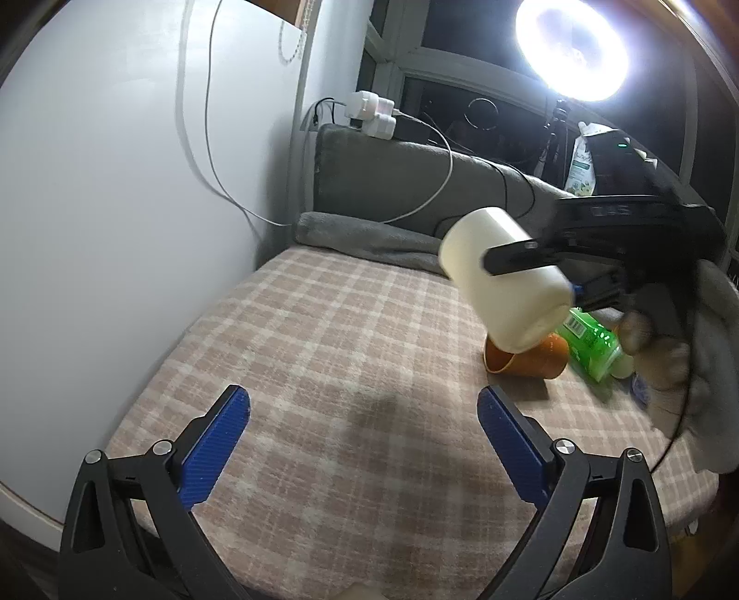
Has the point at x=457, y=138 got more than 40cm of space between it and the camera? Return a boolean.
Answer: True
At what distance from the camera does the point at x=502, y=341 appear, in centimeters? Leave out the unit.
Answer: 16.5
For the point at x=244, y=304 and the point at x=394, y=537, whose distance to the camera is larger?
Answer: point at x=244, y=304
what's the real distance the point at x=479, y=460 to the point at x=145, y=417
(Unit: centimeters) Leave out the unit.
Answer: 26.8
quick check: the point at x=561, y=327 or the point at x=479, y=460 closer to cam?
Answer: point at x=479, y=460
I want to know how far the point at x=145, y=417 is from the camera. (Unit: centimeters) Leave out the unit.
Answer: 16.4
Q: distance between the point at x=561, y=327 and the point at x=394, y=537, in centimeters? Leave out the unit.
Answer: 33.4
